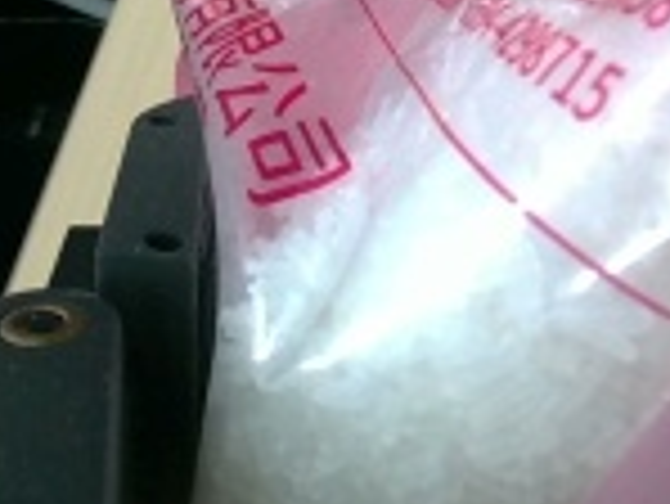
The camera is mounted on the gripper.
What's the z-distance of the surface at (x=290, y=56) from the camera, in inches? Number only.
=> 3.6
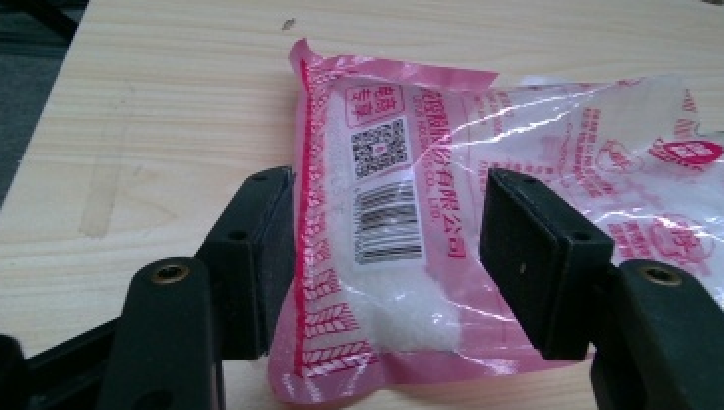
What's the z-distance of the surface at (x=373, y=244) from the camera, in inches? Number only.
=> 5.6
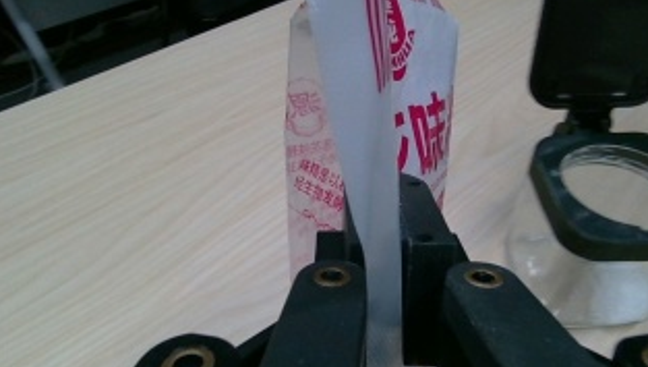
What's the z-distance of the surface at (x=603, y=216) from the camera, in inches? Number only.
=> 7.4
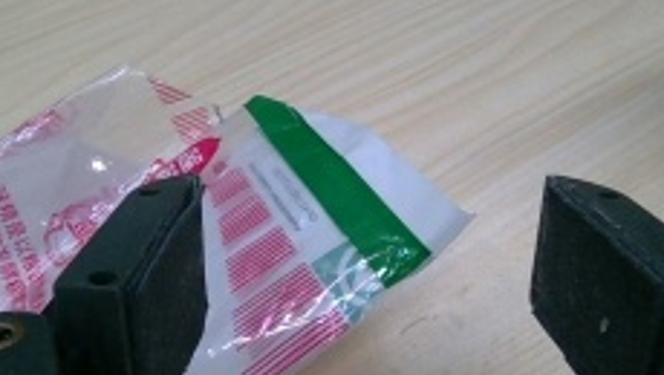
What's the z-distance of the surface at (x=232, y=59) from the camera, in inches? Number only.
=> 10.7
